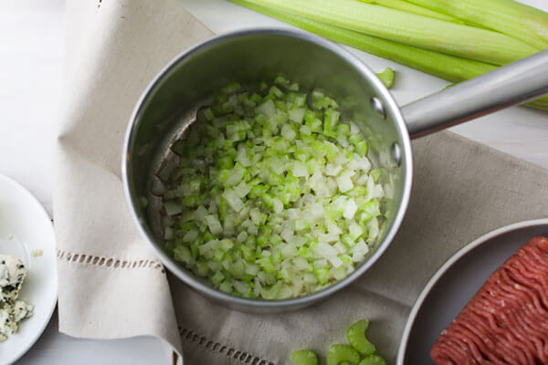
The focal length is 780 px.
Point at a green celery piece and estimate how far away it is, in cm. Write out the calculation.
Position in the image: (360, 338)
Endpoints: (354, 323), (366, 354)
Size in pixels = √((366 - 354)² + (354 - 323)²) = 33 px
True size ≈ 2.1 cm
Depth = focal length × true size / size in pixels = 780 × 2.1 / 33 = 49.6 cm
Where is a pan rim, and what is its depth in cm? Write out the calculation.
Position in the image: (404, 161)
Endpoints: (146, 238), (393, 99)
Size in pixels = √((393 - 146)² + (238 - 99)²) = 283 px
True size ≈ 16.2 cm
Depth = focal length × true size / size in pixels = 780 × 16.2 / 283 = 44.7 cm
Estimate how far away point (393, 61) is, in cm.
56.1
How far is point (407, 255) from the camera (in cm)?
52.0
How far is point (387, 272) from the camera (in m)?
0.519
